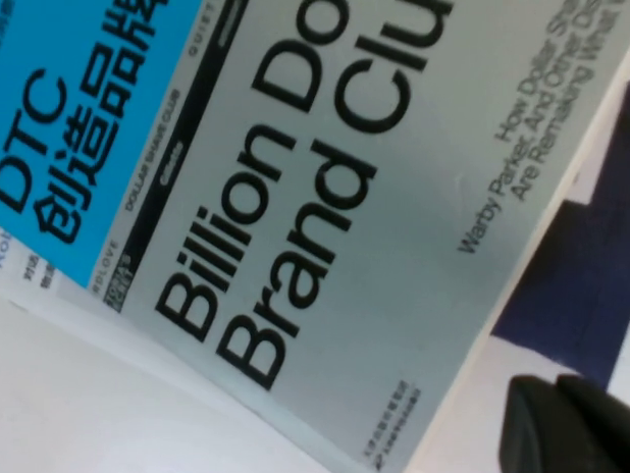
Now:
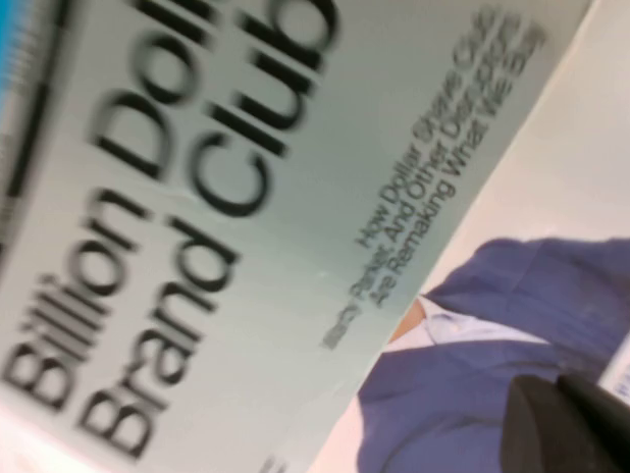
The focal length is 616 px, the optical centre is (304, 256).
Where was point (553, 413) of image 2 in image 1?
on the gripper
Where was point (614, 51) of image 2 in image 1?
out of view
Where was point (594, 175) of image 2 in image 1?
out of view
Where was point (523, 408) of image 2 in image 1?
on the gripper
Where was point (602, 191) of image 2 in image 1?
out of view
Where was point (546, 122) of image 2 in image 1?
out of view
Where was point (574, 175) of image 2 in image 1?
out of view
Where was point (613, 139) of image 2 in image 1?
out of view
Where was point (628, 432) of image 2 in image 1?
on the gripper
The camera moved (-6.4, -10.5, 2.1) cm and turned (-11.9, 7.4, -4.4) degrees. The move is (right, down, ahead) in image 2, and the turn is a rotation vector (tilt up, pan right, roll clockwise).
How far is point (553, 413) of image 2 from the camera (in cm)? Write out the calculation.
Same point in image 1: it moves with the camera, so can't triangulate
Depth ≈ 9.8 cm
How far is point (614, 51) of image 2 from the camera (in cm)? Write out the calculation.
Same point in image 1: out of view, so can't triangulate
Depth ≈ 14.4 cm
